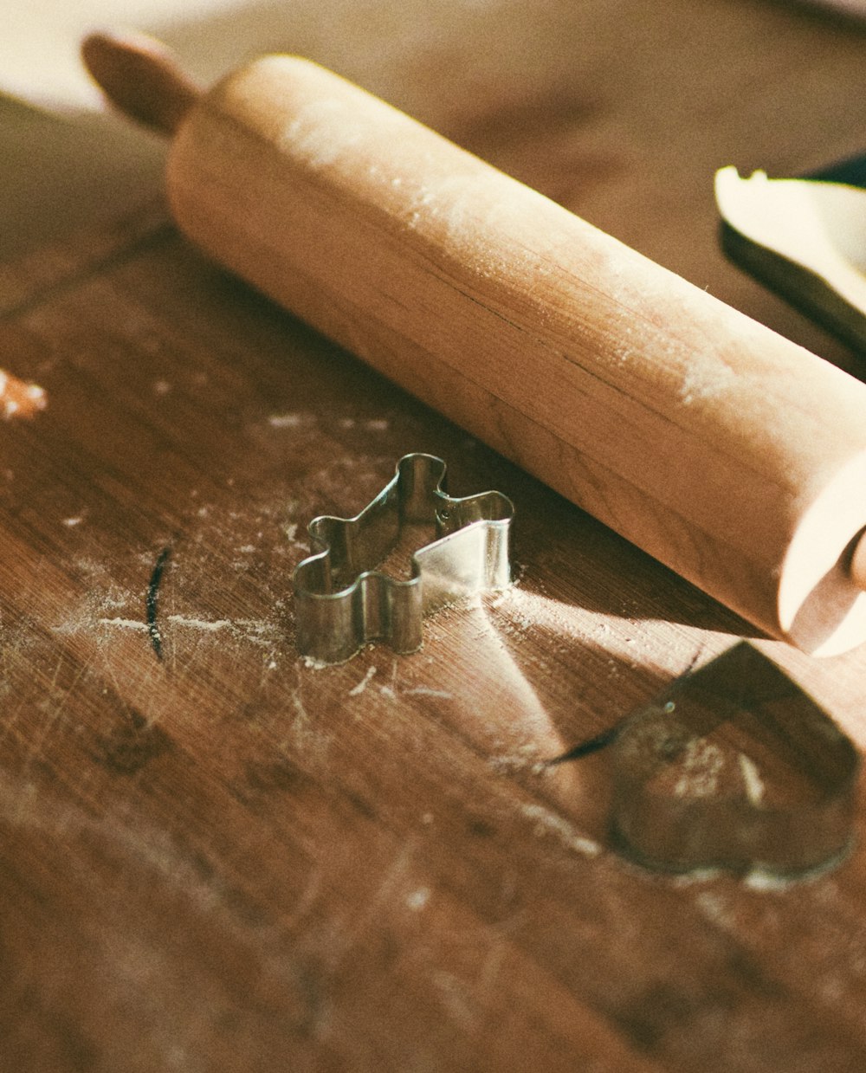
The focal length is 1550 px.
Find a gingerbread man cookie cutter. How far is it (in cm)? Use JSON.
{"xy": [368, 542], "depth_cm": 41.2}
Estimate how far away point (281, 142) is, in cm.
45.5
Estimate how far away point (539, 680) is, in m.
0.386
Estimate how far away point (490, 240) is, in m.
0.418
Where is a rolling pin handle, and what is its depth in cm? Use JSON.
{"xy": [139, 79], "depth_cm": 50.7}
